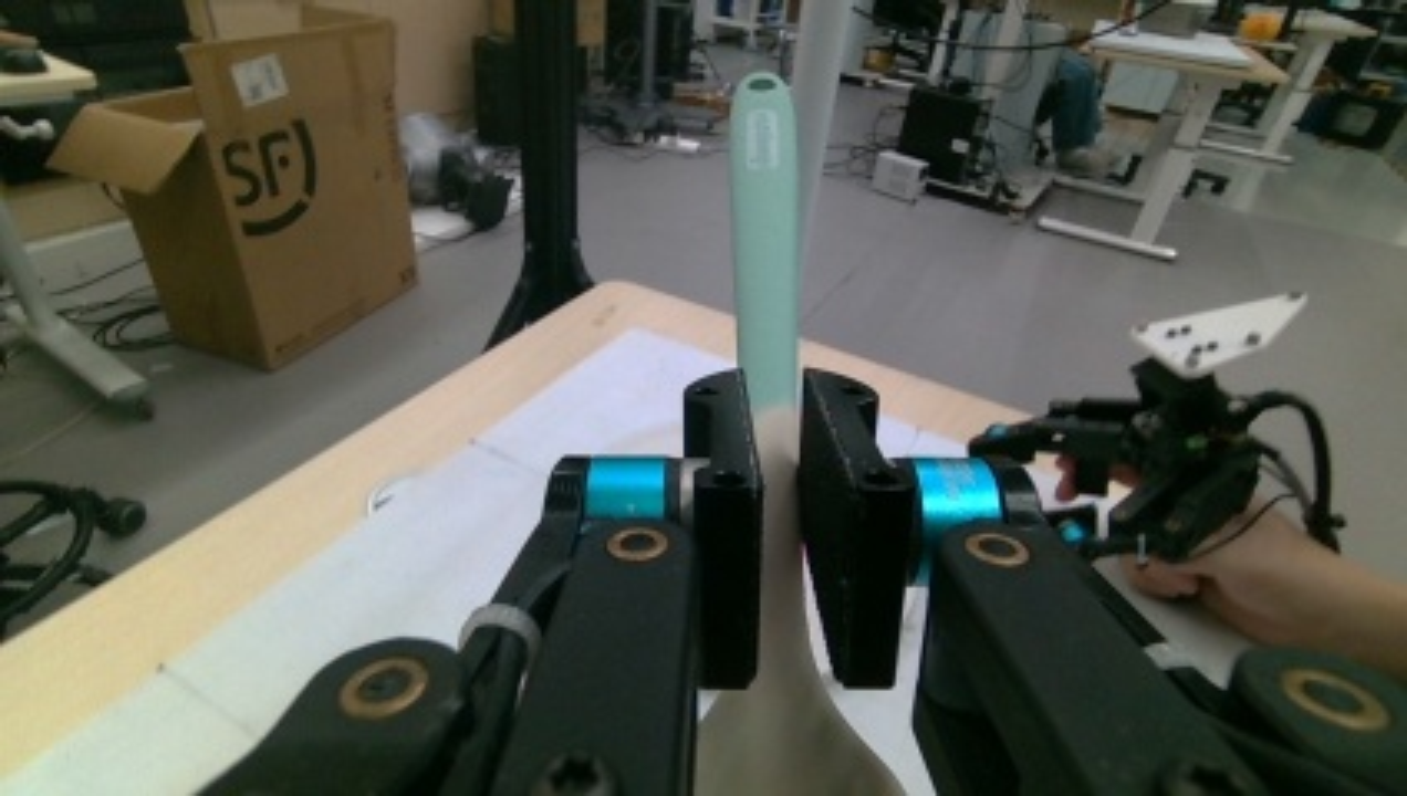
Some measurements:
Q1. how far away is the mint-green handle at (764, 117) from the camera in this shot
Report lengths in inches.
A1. It's about 5.1 in away.

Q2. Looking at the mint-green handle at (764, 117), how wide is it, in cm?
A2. 1.1 cm or so.

